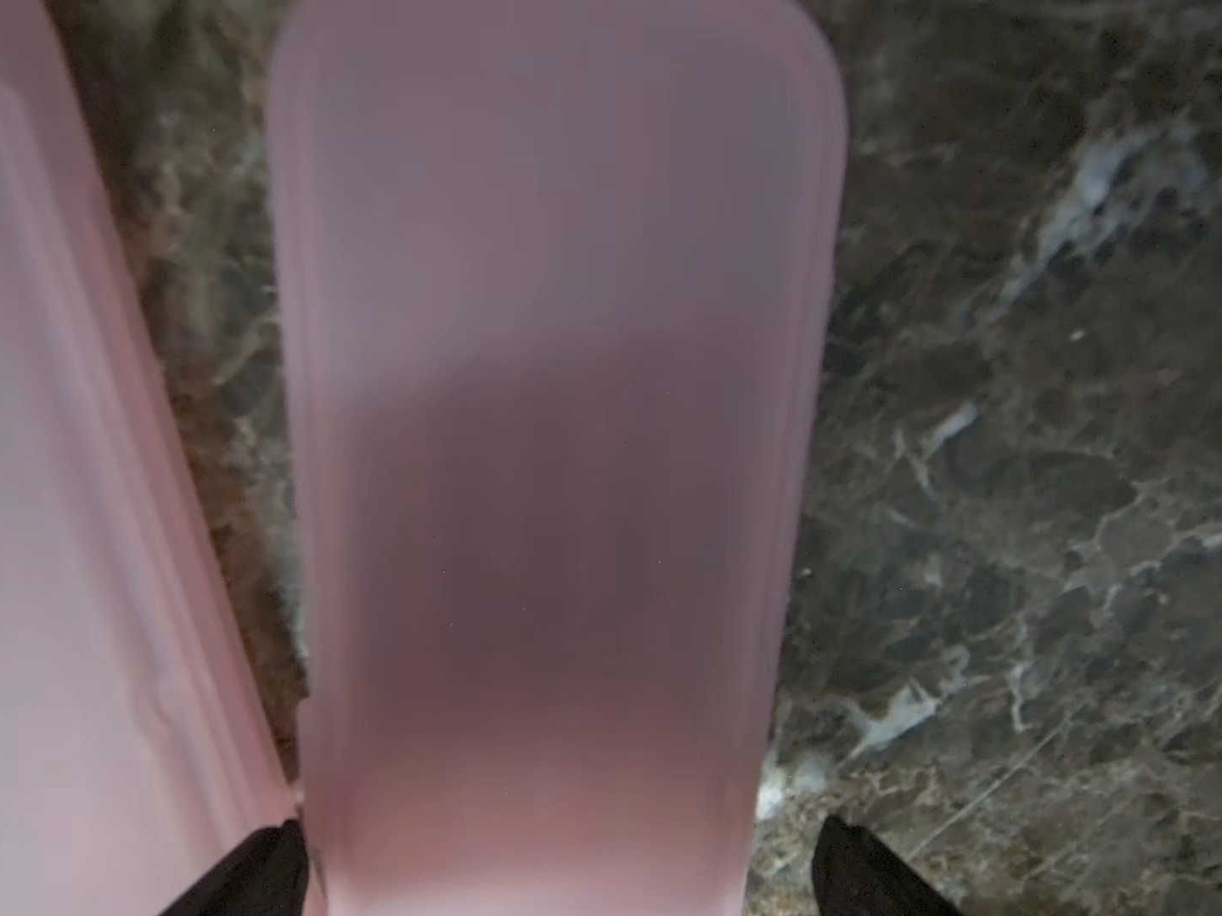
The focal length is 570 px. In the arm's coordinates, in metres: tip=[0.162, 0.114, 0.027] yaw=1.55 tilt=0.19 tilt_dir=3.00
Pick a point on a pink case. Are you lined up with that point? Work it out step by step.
Pink case: at (558, 182)
Spot straight below the gripper: (554, 762)
Error right in the picture ~ 0.000 m
Error up in the picture ~ 0.097 m
Picture right, in the arm's axes = (cos(yaw), sin(yaw)) = (cos(1.55), sin(1.55)) = (0.021, 1.000)
Picture up, in the arm's axes = (-sin(yaw), cos(yaw)) = (-1.000, 0.021)
Move = error right * picture right + error up * picture up = 0.000 * (0.021, 1.000) + 0.097 * (-1.000, 0.021) = (-0.097, 0.002) m
Target = tip + move = (0.162, 0.114) + (-0.097, 0.002) = (0.065, 0.116) m
Length of the move = sqrt((-0.097)**2 + 0.002**2) = 0.097 m
Lined up (within 0.02 m)? 0.097 >= 0.02, so no
